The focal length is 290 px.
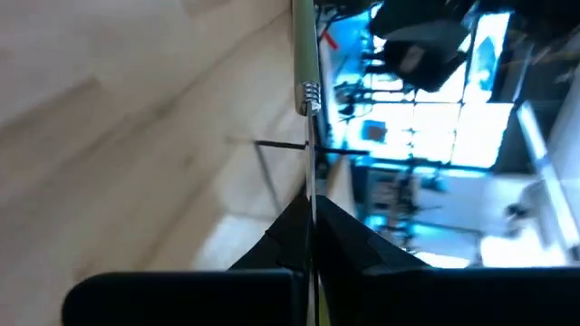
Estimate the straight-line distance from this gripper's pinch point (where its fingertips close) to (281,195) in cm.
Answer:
47.6

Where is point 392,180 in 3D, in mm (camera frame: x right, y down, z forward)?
(1425, 261, 4005)

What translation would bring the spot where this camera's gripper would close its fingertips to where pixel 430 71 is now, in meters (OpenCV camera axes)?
(0.095, -0.085, 0.109)

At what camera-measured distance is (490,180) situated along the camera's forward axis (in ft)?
12.582

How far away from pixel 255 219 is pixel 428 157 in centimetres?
391.1

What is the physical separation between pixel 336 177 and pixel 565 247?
163.87 inches

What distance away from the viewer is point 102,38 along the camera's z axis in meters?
0.239

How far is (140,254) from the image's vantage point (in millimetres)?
292

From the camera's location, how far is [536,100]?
3419 mm

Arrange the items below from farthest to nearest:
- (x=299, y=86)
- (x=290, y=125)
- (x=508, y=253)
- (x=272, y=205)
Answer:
(x=508, y=253), (x=290, y=125), (x=272, y=205), (x=299, y=86)

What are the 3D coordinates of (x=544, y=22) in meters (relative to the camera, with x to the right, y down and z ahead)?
(0.160, -0.087, 0.182)

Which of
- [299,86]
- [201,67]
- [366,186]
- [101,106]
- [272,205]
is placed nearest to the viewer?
[299,86]

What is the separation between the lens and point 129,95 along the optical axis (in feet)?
0.872

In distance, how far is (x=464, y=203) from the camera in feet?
13.161

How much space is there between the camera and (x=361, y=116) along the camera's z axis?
338.5cm

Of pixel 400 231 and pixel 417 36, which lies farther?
pixel 400 231

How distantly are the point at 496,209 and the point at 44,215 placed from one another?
15.692ft

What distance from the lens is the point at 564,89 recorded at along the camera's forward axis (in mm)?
3270

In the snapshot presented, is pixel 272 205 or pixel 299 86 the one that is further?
pixel 272 205

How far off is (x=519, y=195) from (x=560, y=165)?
2.035 feet

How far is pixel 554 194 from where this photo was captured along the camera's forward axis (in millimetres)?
3315

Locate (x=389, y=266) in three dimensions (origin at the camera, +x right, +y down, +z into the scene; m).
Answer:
(0.020, 0.021, 0.059)

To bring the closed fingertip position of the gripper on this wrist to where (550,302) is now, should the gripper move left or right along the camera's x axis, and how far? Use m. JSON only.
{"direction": "right", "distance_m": 0.021}

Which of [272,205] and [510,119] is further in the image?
[510,119]

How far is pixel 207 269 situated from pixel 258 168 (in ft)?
0.576

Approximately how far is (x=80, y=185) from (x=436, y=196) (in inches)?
176.09

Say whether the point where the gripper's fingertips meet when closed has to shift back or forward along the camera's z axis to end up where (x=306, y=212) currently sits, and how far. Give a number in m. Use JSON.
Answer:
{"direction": "back", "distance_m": 0.019}
